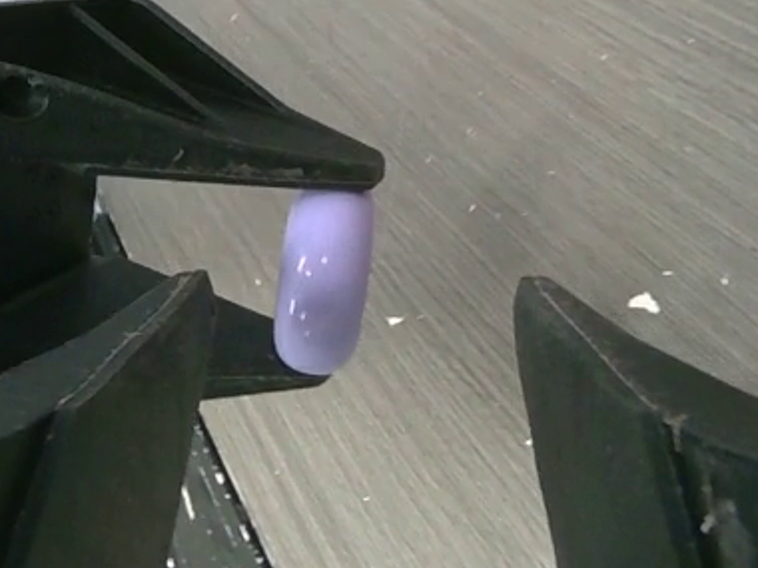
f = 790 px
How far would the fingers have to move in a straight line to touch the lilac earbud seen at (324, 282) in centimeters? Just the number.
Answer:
1.9
